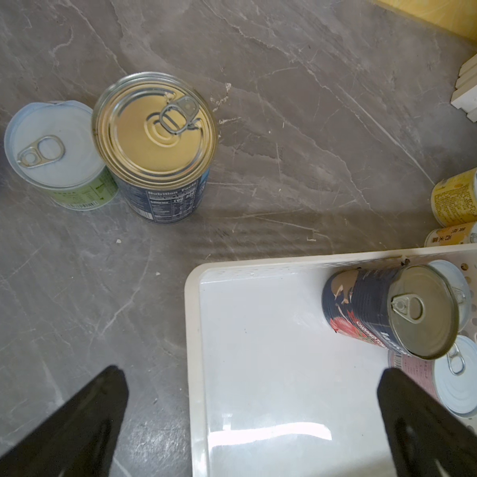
Query: By how much should the gripper move forward to bring its tips level with the white basket at pixel (284,380)?
Result: 12.8 cm in the pointing direction.
Query: The white basket at pixel (284,380) sideways from the fingers: how far?
Result: Roughly 4.0 cm right.
